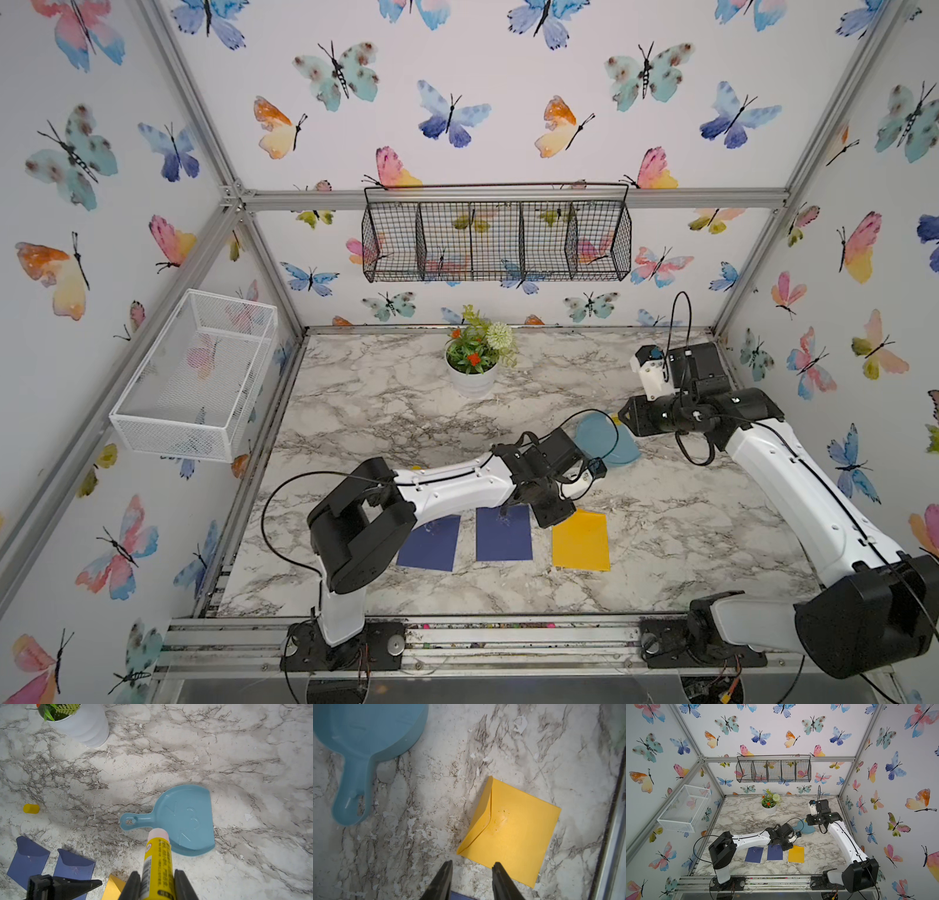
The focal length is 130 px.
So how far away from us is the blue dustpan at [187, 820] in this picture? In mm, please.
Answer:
292 millimeters
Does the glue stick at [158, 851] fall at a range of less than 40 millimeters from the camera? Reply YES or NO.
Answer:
NO
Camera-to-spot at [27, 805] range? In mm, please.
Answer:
350 millimeters
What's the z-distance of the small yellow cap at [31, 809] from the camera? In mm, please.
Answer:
353 millimeters
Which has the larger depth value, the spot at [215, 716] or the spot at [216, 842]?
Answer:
The spot at [215, 716]
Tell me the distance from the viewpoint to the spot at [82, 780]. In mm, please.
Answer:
365 millimeters
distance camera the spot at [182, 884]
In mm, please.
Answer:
66 millimeters
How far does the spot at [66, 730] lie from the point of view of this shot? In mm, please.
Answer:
285 millimeters
